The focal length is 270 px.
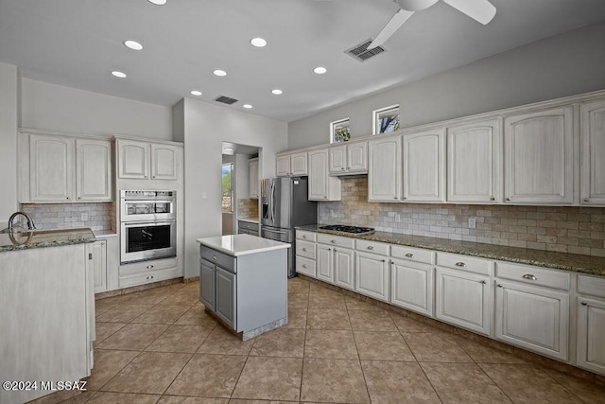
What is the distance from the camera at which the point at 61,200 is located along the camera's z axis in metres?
3.58

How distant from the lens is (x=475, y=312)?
2598 millimetres

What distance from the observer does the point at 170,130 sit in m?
4.86

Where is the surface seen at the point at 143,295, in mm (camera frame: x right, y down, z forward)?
(-2336, 1373, 3912)

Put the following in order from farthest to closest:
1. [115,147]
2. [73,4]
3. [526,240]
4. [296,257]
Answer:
[296,257] > [115,147] > [526,240] > [73,4]

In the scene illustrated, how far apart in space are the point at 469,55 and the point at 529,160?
1.36 m

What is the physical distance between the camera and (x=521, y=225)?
281cm

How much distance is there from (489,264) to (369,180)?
1.81 meters

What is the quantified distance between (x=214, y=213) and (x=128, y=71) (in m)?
2.39

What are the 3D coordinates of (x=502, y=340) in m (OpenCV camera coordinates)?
(1.83, 1.26, 2.44)

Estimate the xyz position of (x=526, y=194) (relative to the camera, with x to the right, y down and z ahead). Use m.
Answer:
(2.11, -0.07, 2.52)

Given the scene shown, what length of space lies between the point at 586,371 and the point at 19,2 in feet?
17.9

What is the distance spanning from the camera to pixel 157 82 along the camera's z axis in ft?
12.4

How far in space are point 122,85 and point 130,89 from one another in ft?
0.46

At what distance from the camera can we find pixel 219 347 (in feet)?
8.38

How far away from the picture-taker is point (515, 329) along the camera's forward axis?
7.74 ft

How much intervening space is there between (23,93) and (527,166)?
20.1ft

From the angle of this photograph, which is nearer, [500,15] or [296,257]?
[500,15]

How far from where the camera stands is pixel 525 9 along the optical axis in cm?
223

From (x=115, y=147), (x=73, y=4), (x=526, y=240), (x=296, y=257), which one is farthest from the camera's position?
(x=296, y=257)

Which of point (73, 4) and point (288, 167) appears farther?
point (288, 167)

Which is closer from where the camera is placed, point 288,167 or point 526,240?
point 526,240

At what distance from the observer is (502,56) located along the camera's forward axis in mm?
2910
